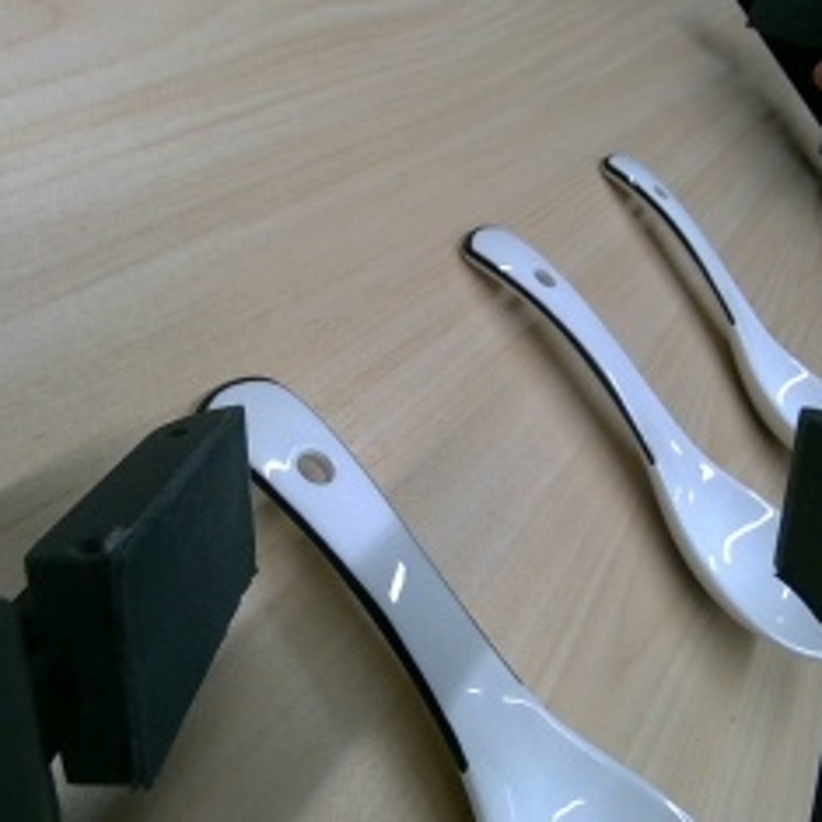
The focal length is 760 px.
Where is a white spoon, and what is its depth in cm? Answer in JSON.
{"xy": [722, 515], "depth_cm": 18.4}
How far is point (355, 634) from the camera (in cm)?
12.2
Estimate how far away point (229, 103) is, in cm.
15.1
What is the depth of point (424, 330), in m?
0.16
